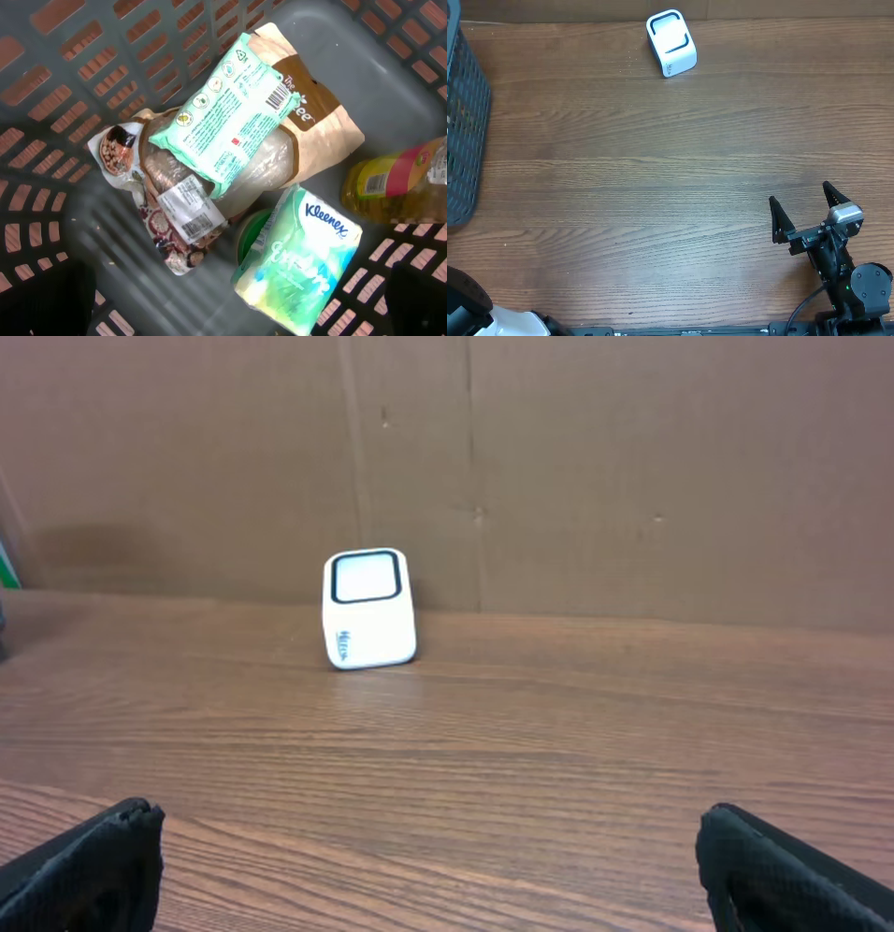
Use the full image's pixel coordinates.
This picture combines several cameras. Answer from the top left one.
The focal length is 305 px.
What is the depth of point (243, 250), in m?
0.202
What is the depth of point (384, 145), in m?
0.313
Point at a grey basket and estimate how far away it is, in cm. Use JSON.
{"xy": [19, 139], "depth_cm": 17.8}
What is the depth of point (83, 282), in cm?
9.5
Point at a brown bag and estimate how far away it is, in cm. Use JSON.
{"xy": [314, 126], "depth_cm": 28.5}
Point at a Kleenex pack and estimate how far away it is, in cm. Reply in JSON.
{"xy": [303, 257], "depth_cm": 17.6}
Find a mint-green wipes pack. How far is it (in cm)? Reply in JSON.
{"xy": [225, 111], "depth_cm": 24.5}
